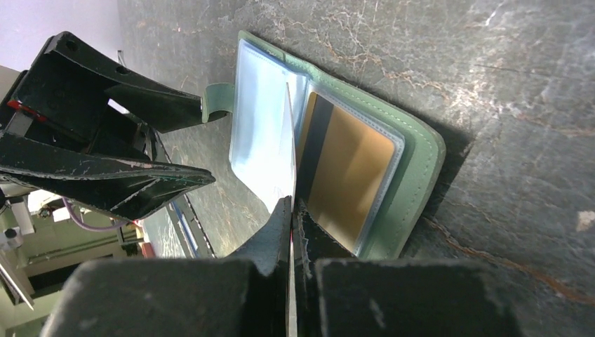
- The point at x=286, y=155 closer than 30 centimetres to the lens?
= yep
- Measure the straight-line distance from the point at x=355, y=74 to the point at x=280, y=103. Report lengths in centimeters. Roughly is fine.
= 5
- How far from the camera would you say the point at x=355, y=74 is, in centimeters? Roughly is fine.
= 13
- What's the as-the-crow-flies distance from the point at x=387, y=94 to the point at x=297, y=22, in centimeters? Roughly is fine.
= 7
